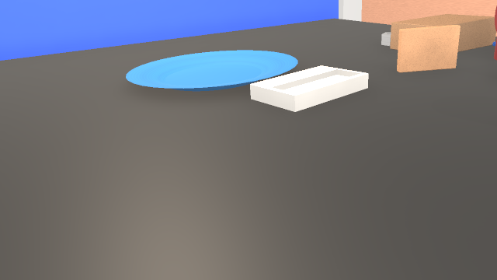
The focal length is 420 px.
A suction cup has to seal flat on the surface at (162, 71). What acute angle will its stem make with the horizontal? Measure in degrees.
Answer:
Around 71 degrees.
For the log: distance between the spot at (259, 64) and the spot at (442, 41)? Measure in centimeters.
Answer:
Around 23 centimetres.
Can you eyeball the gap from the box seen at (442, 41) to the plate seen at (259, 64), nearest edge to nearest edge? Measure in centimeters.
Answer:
Around 12 centimetres.
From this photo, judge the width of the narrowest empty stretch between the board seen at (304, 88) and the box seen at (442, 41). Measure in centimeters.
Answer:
Around 8 centimetres.
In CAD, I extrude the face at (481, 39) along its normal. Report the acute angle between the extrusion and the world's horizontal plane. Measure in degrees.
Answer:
Around 0 degrees.
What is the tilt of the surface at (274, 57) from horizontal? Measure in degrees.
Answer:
Around 11 degrees.
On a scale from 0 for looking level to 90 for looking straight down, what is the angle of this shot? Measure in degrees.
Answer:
Around 22 degrees.
